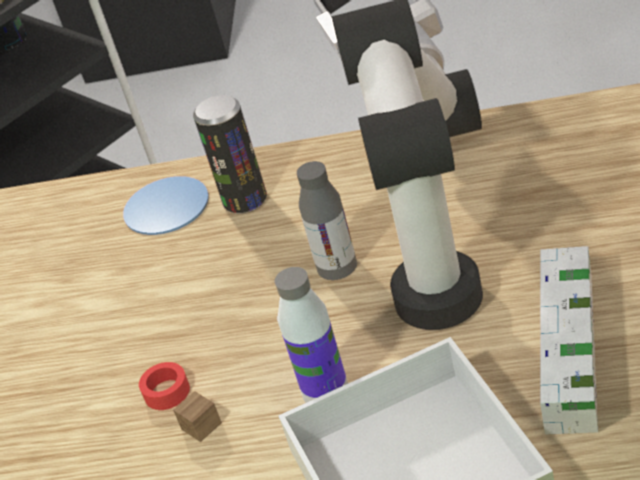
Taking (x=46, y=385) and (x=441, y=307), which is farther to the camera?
(x=46, y=385)

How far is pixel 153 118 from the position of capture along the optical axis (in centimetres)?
301.4

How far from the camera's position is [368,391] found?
45.54 inches

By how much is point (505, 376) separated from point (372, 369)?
0.129 m

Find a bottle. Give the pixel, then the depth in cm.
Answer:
(308,335), 113.7 cm

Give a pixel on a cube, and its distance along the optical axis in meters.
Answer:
(197, 416), 1.185 meters

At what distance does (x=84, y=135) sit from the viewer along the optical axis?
2156mm

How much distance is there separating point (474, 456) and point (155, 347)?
14.71 inches

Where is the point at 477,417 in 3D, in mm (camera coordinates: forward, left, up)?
(1146, -142, -160)

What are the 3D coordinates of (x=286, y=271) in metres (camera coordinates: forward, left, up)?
(1.132, 0.030, -0.028)

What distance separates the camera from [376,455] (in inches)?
44.76

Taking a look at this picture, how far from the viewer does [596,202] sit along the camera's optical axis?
1339 mm

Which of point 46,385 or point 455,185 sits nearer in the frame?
point 46,385

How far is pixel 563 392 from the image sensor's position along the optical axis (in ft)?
3.591

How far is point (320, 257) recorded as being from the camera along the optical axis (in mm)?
1318

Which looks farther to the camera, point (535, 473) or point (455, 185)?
point (455, 185)

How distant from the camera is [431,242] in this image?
1194mm

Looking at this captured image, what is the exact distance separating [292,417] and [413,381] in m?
0.119

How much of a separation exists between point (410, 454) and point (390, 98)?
319mm
